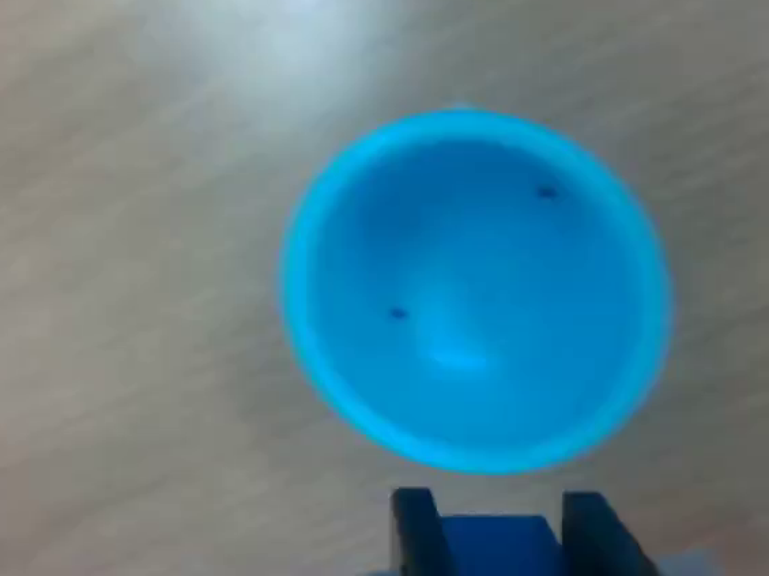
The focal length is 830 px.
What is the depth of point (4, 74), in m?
0.317
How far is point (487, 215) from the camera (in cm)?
28.3
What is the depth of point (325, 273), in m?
0.268
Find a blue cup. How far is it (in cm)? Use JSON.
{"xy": [477, 296], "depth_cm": 29.0}
